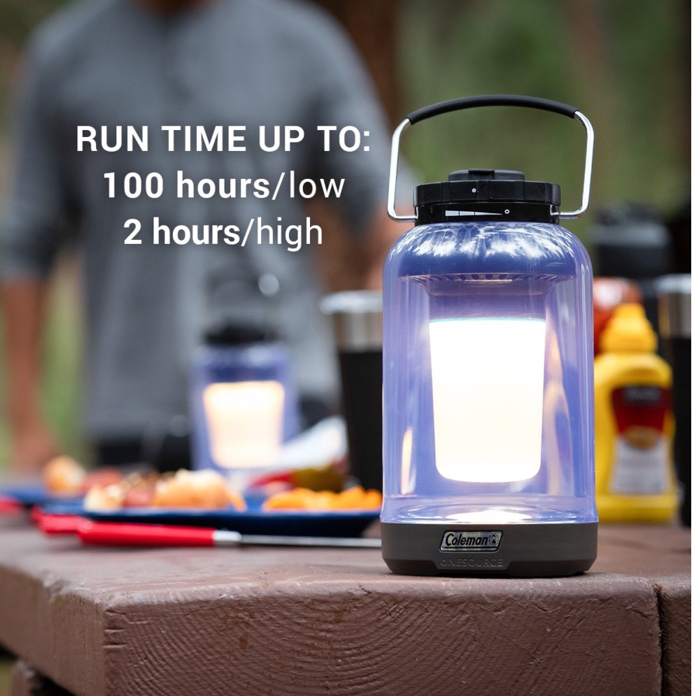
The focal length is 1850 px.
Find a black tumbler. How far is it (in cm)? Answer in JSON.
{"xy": [682, 370], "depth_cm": 140.1}
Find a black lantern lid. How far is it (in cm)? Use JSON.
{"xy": [487, 197], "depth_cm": 108.7}
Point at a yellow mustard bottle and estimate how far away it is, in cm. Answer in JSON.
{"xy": [632, 423], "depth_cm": 143.9}
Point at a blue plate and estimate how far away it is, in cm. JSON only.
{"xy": [235, 518], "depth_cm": 129.4}
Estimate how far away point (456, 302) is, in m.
1.098
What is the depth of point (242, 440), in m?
1.861
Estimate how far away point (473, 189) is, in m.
1.086
